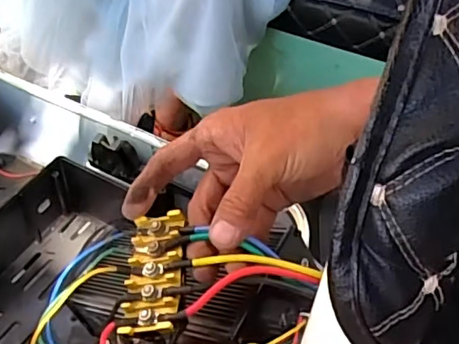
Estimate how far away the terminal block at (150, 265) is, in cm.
36.3
